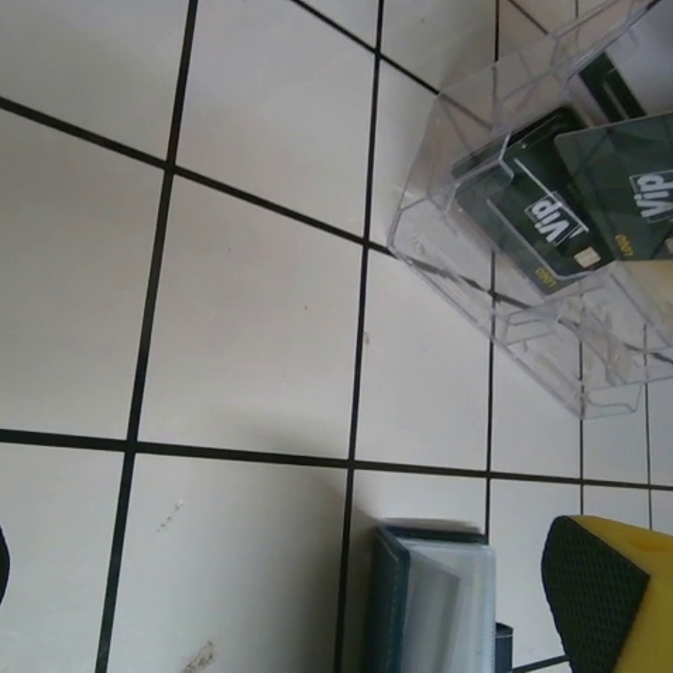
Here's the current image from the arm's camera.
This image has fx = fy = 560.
- When the tray located at (453, 264) is dragged toward the photo's centre, which side of it leads, left or right?
A. right
B. left
- B
- Which side of centre would the card holder located at (439, 596) appear on in a copy of this photo wrongly mirrored left-to-right once, left or right?
A. left
B. right
- A
